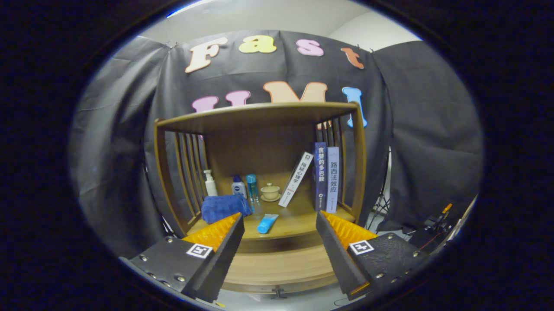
**Question:** Which object has the greater depth, the counter @ (298, 222) or the spot at (314, 179)?
**Answer:** The spot at (314, 179) is further.

**Question:** Which has the larger depth value, the spot at (271, 257) or the spot at (171, 201)?
**Answer:** the spot at (271, 257)

**Question:** What's the depth of the spot at (198, 89) in this frame? (in inches)
**Answer:** Its depth is about 22.5 inches.

**Question:** Let me know the depth of the spot at (257, 234). (in inches)
**Answer:** 13.9 inches, roughly.

**Question:** Could you work out the distance between the counter @ (298, 222) and the spot at (314, 179)? (in inches)
**Answer:** Roughly 7.2 inches in a straight line.

**Question:** Tell me: the spot at (186, 87) or the spot at (384, 126), which is nearer the camera?
**Answer:** Closer: the spot at (186, 87)

**Question:** Distance from the spot at (171, 201) to the spot at (271, 257)? (in inches)
**Answer:** Estimated: 14.4 inches.

